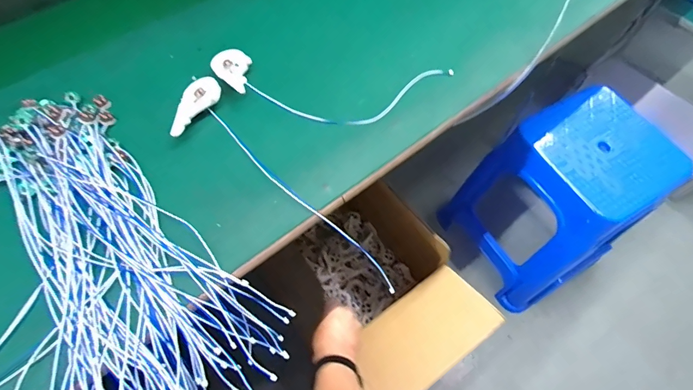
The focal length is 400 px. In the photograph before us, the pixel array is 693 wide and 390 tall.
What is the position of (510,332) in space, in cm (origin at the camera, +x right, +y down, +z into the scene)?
(47.0, 39.5, 114.2)

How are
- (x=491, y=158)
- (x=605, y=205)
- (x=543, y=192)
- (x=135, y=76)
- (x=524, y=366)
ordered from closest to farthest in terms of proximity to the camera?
(x=135, y=76) → (x=605, y=205) → (x=543, y=192) → (x=491, y=158) → (x=524, y=366)

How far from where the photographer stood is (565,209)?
0.826 meters

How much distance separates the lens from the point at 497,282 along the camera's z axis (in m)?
1.143

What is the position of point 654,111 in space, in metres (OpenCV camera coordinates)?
(1.058, -0.287, 1.367)

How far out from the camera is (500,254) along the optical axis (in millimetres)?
1039

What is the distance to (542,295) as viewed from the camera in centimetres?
104.8

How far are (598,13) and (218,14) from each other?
591mm

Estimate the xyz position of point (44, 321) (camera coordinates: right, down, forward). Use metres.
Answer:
(-0.274, 0.114, 0.360)

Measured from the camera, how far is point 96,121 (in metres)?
0.464

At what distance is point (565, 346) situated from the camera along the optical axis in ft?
3.552

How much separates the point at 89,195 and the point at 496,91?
51.3 centimetres

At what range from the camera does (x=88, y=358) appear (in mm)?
349

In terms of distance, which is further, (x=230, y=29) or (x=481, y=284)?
(x=481, y=284)

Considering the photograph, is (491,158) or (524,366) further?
(524,366)

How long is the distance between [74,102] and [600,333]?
125.2 centimetres

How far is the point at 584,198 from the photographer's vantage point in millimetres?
788

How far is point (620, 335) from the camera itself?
103.5 cm

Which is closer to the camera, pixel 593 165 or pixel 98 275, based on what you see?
pixel 98 275

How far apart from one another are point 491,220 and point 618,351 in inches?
18.75

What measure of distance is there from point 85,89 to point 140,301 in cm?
35.8

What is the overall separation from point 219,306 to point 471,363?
882mm

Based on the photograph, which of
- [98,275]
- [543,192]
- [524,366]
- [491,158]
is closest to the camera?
[98,275]
